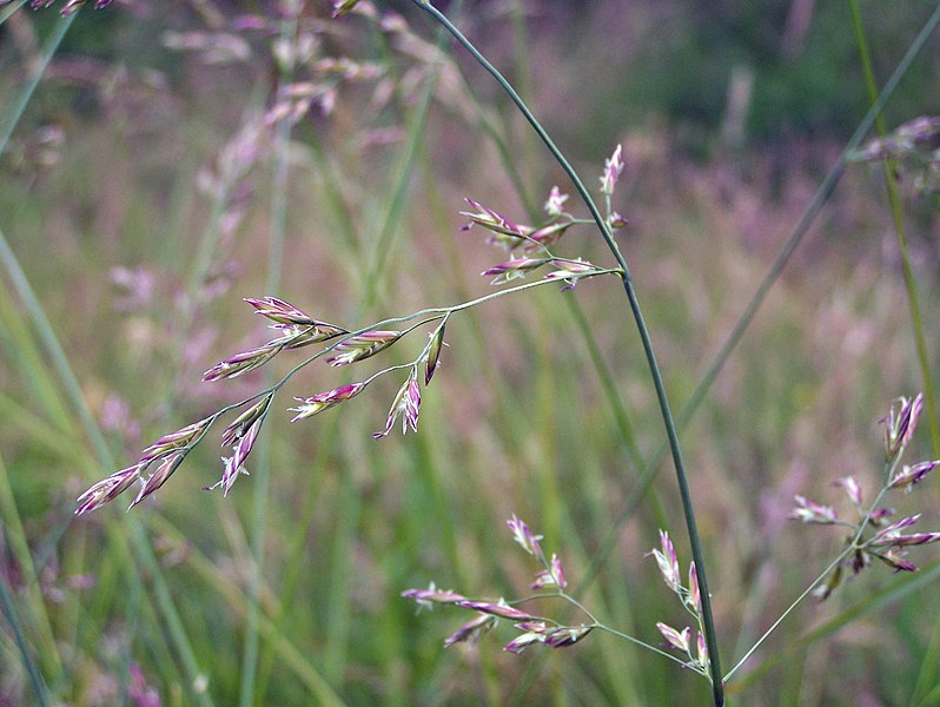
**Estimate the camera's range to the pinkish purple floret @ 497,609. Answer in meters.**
About 0.148m

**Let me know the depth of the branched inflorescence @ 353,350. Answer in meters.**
About 0.143m

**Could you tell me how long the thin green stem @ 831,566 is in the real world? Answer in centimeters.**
About 3.4cm

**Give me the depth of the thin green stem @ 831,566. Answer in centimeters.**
About 14.5cm

